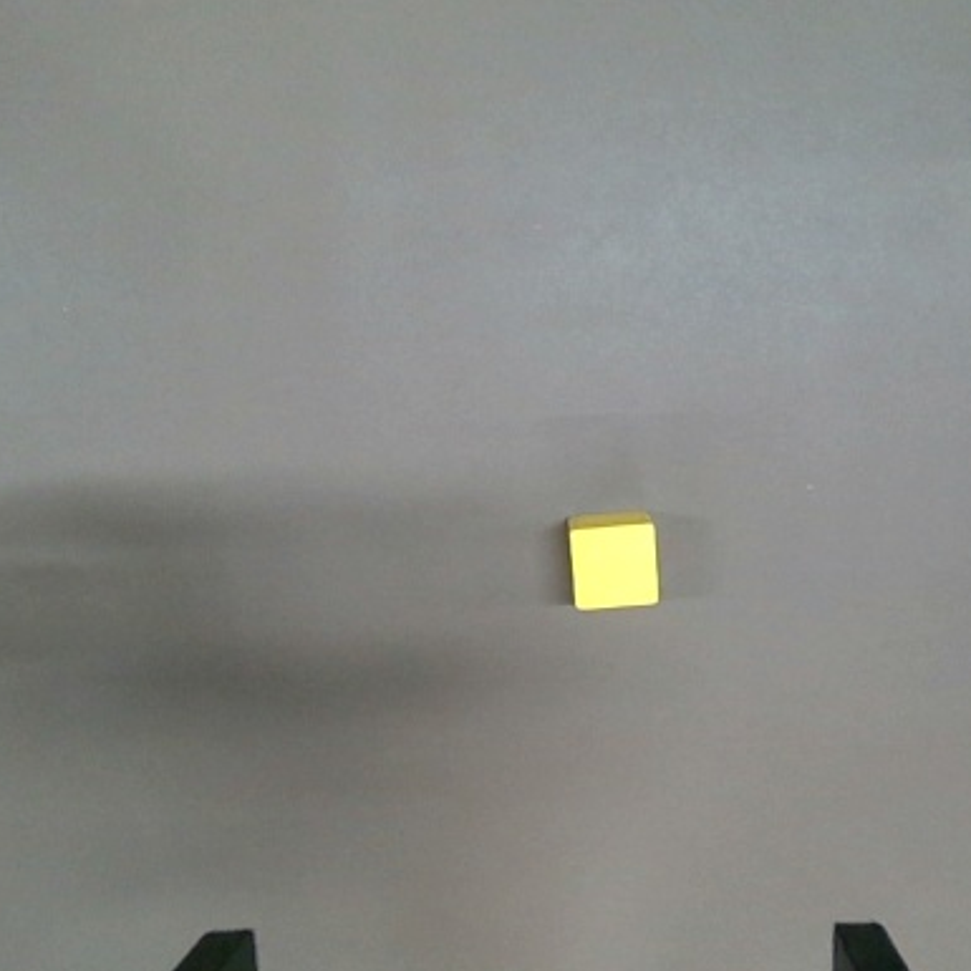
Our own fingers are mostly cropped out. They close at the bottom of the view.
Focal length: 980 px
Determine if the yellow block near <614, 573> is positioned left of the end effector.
Nope
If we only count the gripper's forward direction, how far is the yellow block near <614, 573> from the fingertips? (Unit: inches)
16.4 in
